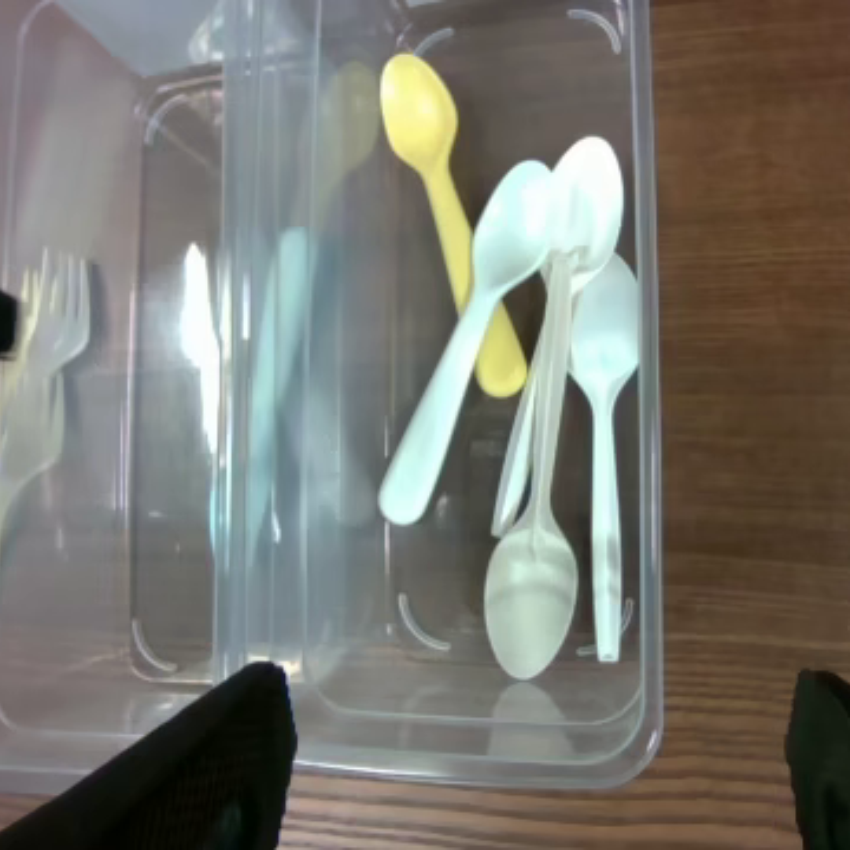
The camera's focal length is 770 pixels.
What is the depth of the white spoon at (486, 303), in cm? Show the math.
True size ≈ 15.9 cm
Edge pixels: (399, 522), (542, 164)
Size in pixels = √((542 - 399)² + (522 - 164)²) = 386 px
Depth = focal length × true size / size in pixels = 770 × 15.9 / 386 = 31.7 cm
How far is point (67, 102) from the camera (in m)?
0.345
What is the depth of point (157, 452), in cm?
36.3
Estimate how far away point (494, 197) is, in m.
0.315
